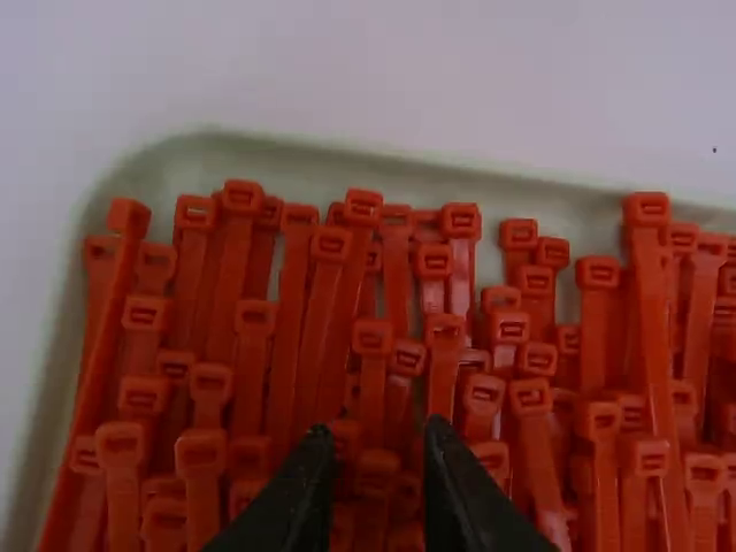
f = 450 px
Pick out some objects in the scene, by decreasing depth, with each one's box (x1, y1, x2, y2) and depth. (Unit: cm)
1. red cable tie: [498, 218, 538, 284], 11.7 cm
2. red cable tie: [516, 264, 555, 340], 11.6 cm
3. red cable tie: [266, 204, 319, 465], 11.3 cm
4. red cable tie: [440, 204, 482, 347], 11.3 cm
5. red cable tie: [378, 204, 416, 337], 11.3 cm
6. white plastic tray: [3, 133, 736, 551], 11.3 cm
7. red cable tie: [243, 195, 284, 300], 11.2 cm
8. red cable tie: [575, 255, 620, 397], 11.2 cm
9. red cable tie: [316, 190, 383, 422], 11.0 cm
10. red cable tie: [205, 179, 263, 363], 10.9 cm
11. red cable tie: [424, 314, 465, 420], 10.8 cm
12. red cable tie: [291, 225, 352, 444], 10.7 cm
13. red cable tie: [384, 338, 427, 451], 10.5 cm
14. red cable tie: [352, 319, 393, 447], 10.3 cm
15. red cable tie: [508, 378, 572, 552], 10.1 cm
16. red cable tie: [189, 362, 233, 430], 10.0 cm
17. red cable tie: [570, 400, 621, 552], 10.0 cm
18. red cable tie: [619, 434, 670, 552], 9.6 cm
19. red cable tie: [39, 199, 151, 552], 9.4 cm
20. red cable tie: [175, 429, 227, 551], 8.7 cm

